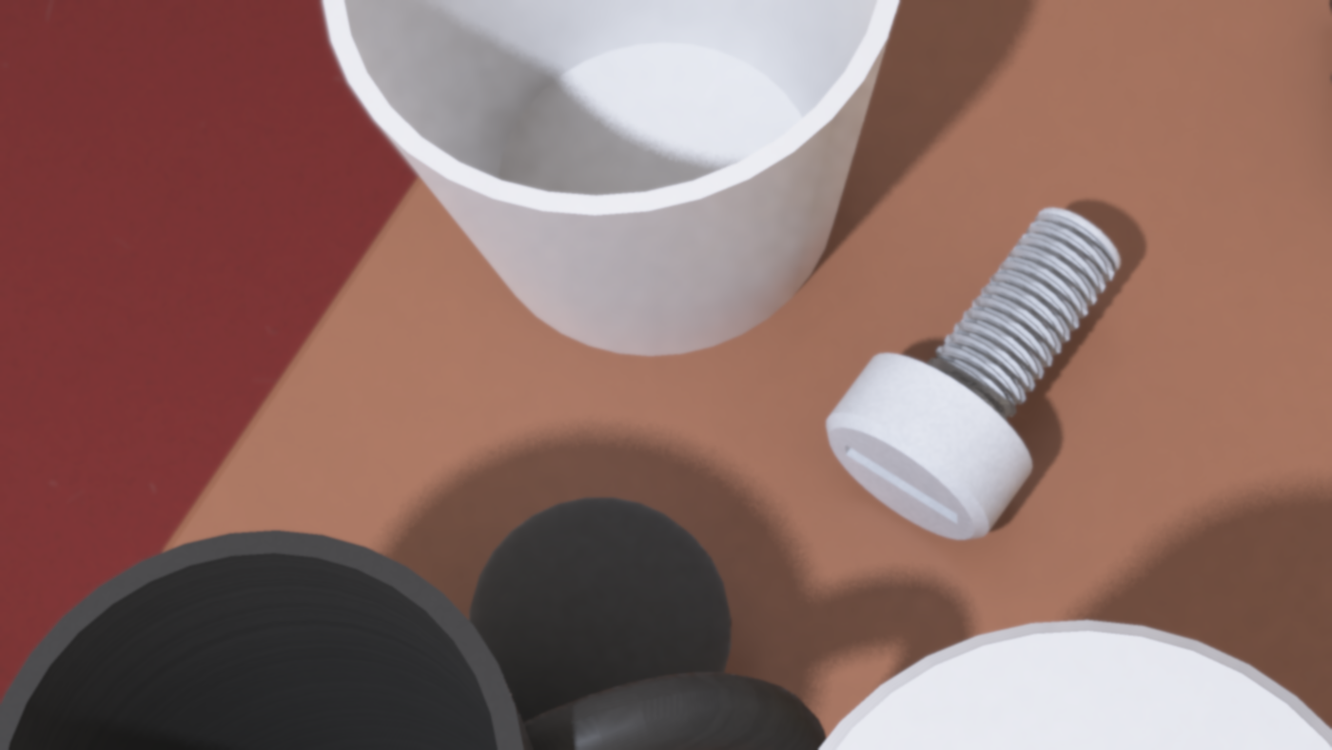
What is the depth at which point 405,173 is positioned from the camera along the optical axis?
148.4 centimetres

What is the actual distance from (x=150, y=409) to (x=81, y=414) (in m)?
0.033

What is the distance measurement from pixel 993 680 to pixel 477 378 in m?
0.181

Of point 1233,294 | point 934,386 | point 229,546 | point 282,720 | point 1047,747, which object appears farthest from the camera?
point 1233,294

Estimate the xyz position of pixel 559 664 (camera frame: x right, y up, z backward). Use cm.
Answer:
(-1.5, -4.2, -44.6)

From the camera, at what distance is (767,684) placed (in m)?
0.391

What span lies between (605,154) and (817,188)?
0.214 ft

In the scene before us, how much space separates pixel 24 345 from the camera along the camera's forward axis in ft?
4.805

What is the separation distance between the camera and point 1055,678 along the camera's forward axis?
0.340 m

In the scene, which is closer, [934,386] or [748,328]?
[934,386]

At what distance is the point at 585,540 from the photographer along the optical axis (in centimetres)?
45.1

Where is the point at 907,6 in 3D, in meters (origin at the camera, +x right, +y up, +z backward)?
(0.041, 0.063, -0.528)

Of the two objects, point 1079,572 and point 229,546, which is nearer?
point 229,546

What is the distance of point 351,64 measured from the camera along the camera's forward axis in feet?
1.457

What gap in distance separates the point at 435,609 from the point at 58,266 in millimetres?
1145

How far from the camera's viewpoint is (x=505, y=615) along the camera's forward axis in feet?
1.479

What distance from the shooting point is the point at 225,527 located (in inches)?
19.65
